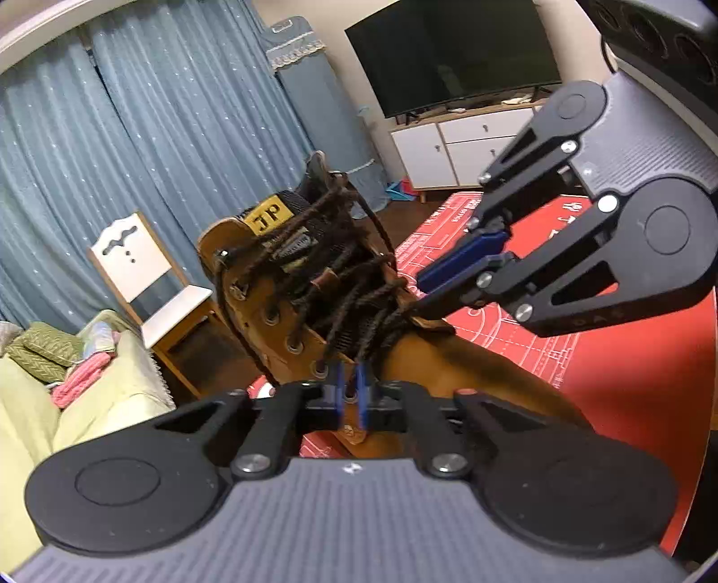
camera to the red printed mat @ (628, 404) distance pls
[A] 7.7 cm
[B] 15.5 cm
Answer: B
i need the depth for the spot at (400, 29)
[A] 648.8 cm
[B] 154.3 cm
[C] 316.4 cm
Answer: B
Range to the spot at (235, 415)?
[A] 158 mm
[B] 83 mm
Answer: B
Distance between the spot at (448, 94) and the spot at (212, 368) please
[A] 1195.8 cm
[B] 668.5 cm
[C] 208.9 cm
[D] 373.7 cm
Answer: C
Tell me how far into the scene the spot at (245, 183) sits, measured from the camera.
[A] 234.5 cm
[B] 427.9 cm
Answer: A
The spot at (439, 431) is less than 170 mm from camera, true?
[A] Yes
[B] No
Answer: A
